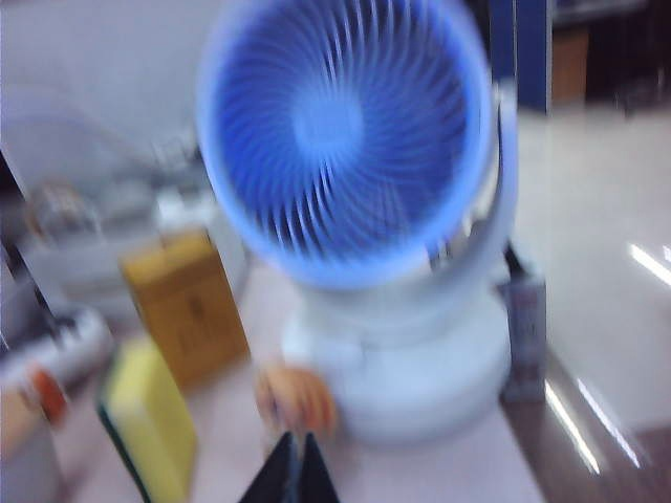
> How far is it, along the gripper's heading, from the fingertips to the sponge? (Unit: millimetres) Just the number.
163
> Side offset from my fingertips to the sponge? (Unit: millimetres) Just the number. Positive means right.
-129
